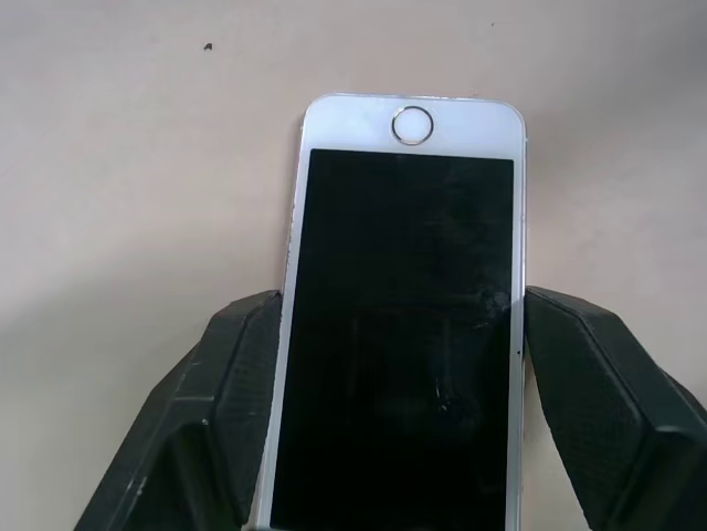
From the lens, the point at (698, 243) is about 0.104m away.
From the viewpoint of this photo, the point at (196, 403) is 0.061m away.
Given the point at (581, 474) and the point at (439, 342), the farther one from the lens is the point at (439, 342).
The camera is separated from the point at (288, 374) by 0.095m.
In this image, the depth of the point at (496, 73) is roughly 0.114m.
The estimated distance from the point at (351, 288) to the point at (581, 474) is 0.055m.
In this image, the depth of the point at (351, 288) is roughly 0.098m.
